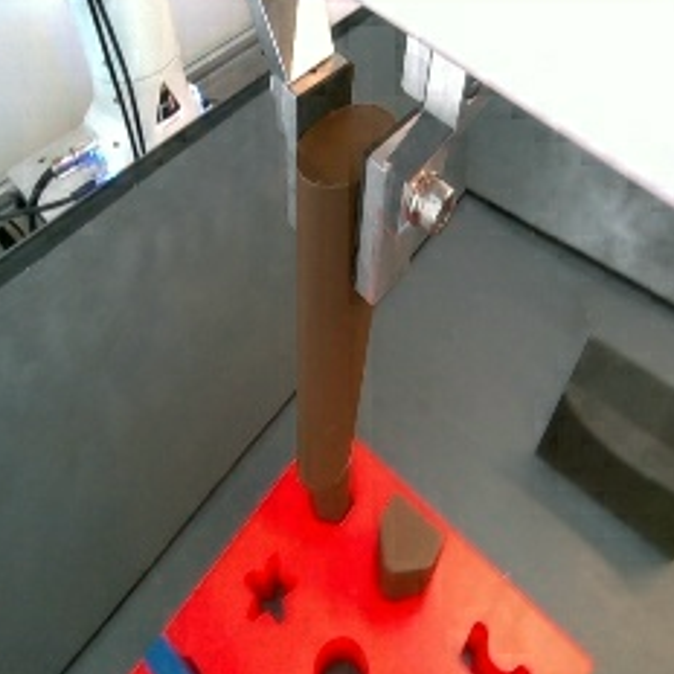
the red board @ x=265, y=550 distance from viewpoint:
0.34 m.
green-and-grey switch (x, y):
No green-and-grey switch visible.
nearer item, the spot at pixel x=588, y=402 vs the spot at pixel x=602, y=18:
The spot at pixel x=602, y=18.
